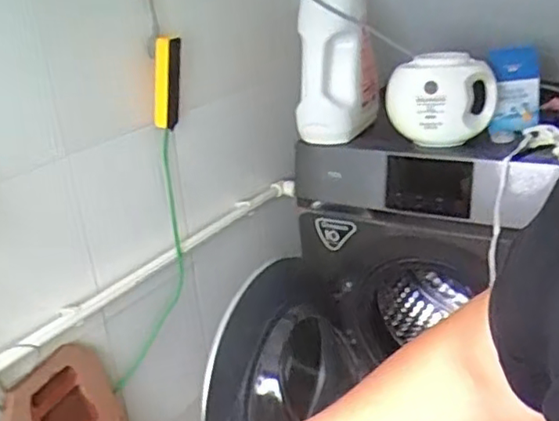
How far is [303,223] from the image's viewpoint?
1.321 m

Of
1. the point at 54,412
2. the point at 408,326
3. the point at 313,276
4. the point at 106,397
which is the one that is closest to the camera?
the point at 54,412

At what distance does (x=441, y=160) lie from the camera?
3.824 feet

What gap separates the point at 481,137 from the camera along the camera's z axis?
117.1cm

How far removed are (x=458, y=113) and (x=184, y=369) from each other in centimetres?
78.4

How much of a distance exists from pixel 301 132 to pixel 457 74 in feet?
1.049

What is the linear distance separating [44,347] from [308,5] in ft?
2.470

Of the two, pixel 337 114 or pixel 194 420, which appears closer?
pixel 337 114

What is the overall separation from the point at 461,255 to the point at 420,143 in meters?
0.306

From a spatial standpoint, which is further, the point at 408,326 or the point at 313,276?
the point at 408,326

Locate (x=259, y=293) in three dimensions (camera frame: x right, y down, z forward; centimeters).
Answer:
(-3.7, 15.4, 114.8)

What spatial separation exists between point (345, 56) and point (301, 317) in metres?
0.510

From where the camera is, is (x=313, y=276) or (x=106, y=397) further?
(x=313, y=276)

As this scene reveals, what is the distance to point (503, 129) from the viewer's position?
1187mm

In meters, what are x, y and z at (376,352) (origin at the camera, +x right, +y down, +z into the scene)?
(0.224, 0.328, 1.444)

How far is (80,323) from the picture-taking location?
3.533 feet

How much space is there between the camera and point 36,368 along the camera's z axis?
1.027 m

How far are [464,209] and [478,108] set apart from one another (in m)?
0.189

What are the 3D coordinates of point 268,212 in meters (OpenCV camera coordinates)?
(-0.025, 0.004, 1.480)

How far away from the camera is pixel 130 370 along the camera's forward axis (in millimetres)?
1232

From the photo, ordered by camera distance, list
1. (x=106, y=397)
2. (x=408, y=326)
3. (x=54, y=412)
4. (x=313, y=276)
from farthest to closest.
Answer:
(x=408, y=326)
(x=313, y=276)
(x=106, y=397)
(x=54, y=412)

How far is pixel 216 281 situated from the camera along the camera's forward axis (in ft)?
4.567

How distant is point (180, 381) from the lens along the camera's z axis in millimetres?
1351
